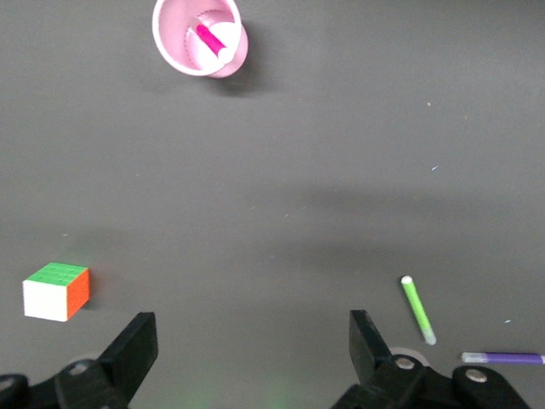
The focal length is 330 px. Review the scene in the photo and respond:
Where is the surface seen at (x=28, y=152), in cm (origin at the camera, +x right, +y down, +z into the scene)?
(-35.6, -8.1, 47.2)

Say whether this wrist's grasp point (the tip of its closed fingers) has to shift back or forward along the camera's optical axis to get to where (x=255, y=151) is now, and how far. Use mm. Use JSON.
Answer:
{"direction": "forward", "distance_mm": 299}

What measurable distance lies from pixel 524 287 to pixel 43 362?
82.4 centimetres

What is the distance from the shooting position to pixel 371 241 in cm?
49.8

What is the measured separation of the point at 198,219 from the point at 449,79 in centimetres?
39.5

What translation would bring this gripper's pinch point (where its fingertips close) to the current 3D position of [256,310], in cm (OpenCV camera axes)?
(-2.0, 10.5, 37.6)

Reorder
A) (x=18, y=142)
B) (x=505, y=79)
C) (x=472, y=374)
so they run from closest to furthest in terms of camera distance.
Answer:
(x=472, y=374)
(x=505, y=79)
(x=18, y=142)

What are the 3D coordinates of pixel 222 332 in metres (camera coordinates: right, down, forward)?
(-0.088, 0.210, 0.555)

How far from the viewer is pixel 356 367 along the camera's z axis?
0.449 feet

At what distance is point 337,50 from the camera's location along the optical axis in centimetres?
42.1

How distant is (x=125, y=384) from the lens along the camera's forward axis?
0.397 feet

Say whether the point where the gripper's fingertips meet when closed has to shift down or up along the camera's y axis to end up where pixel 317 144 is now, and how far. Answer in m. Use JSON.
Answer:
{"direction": "up", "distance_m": 0.150}

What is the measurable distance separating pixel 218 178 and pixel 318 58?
21.1cm

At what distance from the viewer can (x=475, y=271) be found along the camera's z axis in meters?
0.508

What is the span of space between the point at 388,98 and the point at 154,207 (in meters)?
0.365

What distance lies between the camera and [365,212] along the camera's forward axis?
485 mm

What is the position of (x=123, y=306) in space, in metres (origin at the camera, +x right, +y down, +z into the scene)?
(-0.253, 0.163, 0.545)

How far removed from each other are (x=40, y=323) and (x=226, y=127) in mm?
467

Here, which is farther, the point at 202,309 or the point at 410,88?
the point at 202,309

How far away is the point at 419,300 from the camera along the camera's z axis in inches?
20.59

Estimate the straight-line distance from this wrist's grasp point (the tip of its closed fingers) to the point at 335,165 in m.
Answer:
0.339

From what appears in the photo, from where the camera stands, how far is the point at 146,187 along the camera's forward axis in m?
0.483

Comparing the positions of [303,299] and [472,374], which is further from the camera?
[303,299]

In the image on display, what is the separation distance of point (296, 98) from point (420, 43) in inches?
6.67

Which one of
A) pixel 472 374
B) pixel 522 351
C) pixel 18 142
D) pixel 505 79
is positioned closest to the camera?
pixel 472 374

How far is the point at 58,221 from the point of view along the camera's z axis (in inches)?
19.81
